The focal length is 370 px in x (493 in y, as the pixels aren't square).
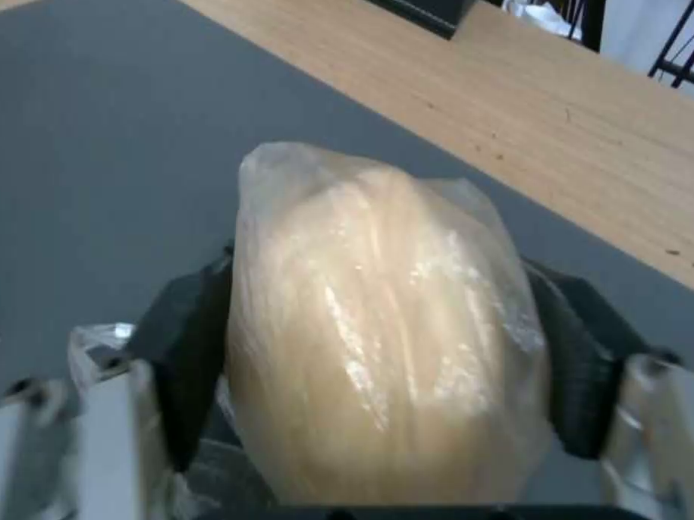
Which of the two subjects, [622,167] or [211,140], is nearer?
[211,140]

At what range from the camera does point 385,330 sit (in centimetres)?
7.6

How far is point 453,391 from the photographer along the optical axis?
7.6cm

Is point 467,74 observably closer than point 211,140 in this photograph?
No

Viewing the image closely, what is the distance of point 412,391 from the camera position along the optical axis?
0.243 ft

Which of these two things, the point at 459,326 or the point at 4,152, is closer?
the point at 459,326

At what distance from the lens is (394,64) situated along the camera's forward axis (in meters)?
0.26

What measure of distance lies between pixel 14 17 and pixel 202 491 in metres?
0.23

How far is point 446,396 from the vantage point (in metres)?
0.07

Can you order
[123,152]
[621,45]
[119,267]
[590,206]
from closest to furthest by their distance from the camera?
[119,267]
[123,152]
[590,206]
[621,45]

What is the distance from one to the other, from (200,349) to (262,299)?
0.02 m

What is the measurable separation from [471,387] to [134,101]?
18.5cm

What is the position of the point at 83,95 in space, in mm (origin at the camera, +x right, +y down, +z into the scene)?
(-128, -60, 177)

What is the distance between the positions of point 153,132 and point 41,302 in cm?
7.7

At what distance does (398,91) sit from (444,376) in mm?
191

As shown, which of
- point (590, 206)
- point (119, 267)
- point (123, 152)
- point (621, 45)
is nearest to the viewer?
point (119, 267)

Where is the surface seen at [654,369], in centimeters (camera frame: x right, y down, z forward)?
(6.4, 1.7, 7.6)

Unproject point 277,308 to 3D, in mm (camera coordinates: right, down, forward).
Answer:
(-15, 8, 81)

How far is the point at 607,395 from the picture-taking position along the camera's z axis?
0.08m

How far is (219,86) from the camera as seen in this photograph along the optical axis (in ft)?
0.66

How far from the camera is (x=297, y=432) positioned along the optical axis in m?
0.08

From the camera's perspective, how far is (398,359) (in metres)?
0.07

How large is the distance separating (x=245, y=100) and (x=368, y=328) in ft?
0.51
